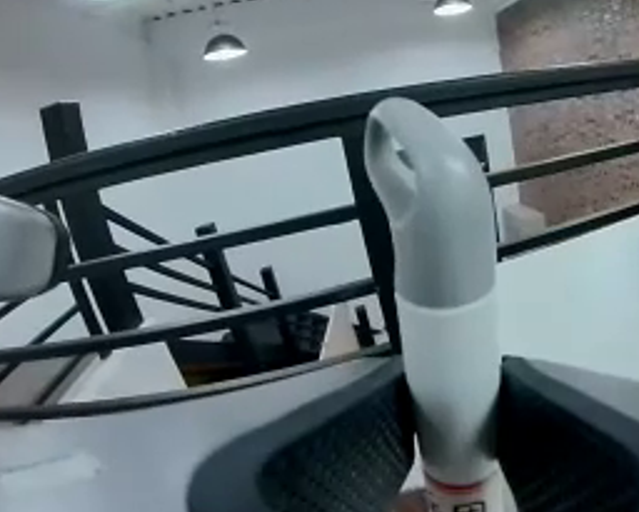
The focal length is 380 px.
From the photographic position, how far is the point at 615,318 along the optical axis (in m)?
0.22

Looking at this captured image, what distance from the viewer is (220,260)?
11.849 ft

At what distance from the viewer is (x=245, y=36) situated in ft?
16.90

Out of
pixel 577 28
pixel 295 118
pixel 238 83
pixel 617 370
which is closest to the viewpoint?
pixel 617 370

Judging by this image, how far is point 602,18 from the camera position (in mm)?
2638

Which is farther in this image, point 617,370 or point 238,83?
point 238,83

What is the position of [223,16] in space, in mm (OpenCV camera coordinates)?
(-1627, -3359, 5064)

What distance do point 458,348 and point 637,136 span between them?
4091 mm

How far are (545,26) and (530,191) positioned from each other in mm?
2604

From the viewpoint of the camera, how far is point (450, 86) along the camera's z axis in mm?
662

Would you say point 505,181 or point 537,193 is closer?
point 505,181

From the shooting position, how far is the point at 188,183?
17.715 feet

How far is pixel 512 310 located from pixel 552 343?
5.6 cm

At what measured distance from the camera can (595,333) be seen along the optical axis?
0.22m

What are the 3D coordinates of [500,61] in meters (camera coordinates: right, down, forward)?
(2.791, -3.166, 5.056)

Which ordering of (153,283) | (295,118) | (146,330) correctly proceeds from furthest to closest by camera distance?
(153,283)
(146,330)
(295,118)

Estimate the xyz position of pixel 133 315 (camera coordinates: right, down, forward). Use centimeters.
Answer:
(-101.1, 33.8, 214.7)

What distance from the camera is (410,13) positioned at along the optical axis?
4.87m

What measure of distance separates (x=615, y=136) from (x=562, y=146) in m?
1.06

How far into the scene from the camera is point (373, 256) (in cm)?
82.2

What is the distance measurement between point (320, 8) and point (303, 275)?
394.6cm

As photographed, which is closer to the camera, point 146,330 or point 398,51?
point 146,330

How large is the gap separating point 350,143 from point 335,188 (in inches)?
184.96
